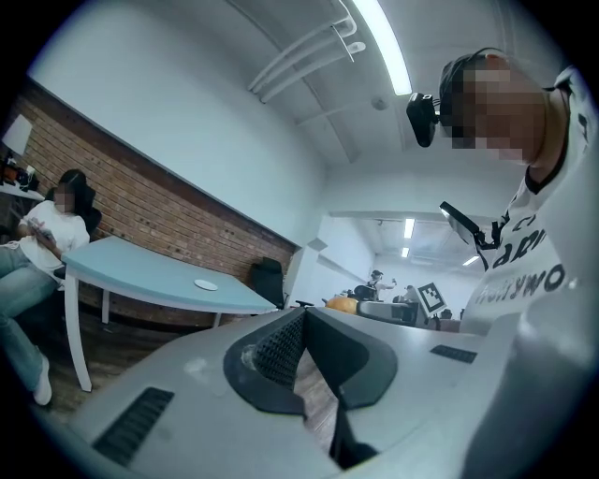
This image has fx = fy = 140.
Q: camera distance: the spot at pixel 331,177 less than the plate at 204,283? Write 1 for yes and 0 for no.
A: 0
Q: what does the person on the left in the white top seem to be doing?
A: sitting by the table
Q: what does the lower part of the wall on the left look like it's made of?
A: brown brick
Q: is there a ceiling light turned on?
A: yes, it's on
